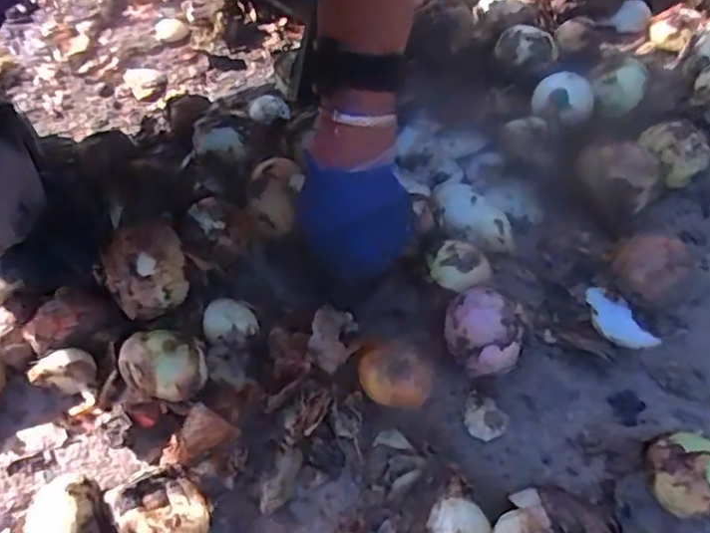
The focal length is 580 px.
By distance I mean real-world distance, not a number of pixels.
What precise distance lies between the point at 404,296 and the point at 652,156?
0.248m

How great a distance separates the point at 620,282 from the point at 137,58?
0.575 metres

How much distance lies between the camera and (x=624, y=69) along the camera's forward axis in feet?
1.882

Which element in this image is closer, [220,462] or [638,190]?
[220,462]

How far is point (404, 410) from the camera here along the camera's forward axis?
0.443 meters

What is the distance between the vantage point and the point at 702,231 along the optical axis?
1.725 feet

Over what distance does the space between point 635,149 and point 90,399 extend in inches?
19.41

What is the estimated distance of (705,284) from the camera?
500mm

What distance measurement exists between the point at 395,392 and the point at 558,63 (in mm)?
397

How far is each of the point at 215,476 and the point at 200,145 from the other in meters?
0.304

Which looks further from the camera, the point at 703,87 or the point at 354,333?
the point at 703,87

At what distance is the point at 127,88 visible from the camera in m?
0.649

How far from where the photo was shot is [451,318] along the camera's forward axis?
0.438 meters

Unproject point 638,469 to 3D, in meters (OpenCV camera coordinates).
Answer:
(0.205, 0.147, 0.421)

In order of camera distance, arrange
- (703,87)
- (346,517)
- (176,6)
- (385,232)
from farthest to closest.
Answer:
(176,6) > (703,87) > (385,232) > (346,517)

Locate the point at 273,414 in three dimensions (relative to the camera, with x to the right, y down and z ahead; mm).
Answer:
(-61, 112, 439)

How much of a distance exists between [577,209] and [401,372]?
0.758ft

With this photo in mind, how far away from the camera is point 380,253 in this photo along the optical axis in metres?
0.481

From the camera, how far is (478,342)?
425 millimetres

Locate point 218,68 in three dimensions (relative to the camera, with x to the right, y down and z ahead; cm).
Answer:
(-15.5, -22.7, 66.5)

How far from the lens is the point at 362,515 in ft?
1.360

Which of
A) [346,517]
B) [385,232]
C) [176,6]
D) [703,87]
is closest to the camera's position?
[346,517]
